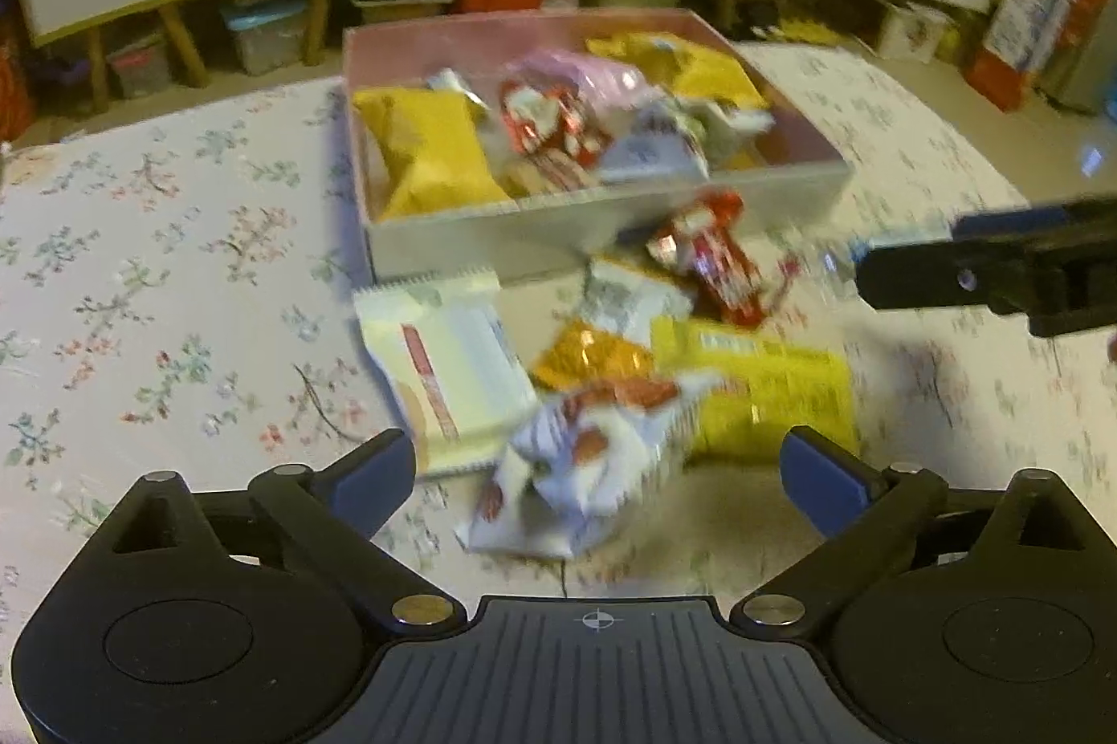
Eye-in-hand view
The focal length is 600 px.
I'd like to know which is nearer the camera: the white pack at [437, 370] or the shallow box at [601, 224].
That's the white pack.
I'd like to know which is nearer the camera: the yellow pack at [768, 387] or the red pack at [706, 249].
That's the yellow pack.
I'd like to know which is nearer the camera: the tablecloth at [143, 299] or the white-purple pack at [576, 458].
That's the white-purple pack.
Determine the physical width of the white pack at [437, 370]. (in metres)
Around 0.049 m, I'd say.
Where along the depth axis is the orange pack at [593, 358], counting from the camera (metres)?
I'd say 0.241 m.
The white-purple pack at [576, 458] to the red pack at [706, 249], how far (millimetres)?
Close to 135 mm.
